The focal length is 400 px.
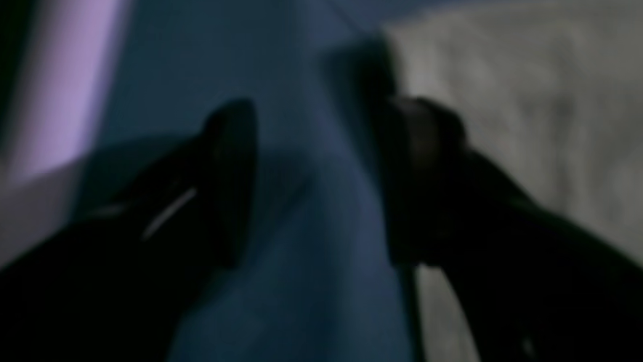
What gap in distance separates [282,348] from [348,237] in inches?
1.74

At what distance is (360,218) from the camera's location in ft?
0.468

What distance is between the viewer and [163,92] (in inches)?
4.93

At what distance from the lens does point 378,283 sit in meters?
0.146

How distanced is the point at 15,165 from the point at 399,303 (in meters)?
0.126

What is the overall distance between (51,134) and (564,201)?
17.7cm

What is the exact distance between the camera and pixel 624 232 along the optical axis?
166mm

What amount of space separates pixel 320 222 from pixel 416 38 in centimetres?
7.6

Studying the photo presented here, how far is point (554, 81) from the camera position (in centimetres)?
15.4

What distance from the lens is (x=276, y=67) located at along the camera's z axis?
133 millimetres

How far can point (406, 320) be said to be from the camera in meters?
0.151

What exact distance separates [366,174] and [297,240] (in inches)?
1.33

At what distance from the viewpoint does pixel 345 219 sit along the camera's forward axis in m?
0.142

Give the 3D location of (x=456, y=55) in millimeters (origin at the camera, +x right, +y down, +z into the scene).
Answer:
(51, -48, 146)

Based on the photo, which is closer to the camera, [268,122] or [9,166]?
[9,166]

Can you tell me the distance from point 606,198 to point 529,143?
0.145ft

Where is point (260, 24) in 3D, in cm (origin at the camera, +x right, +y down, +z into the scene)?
(-2.0, -5.2, 13.0)

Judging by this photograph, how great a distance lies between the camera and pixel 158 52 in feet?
0.407

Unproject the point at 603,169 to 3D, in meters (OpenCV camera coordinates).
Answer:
(0.118, -0.005, 0.162)

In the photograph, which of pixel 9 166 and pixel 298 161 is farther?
pixel 298 161
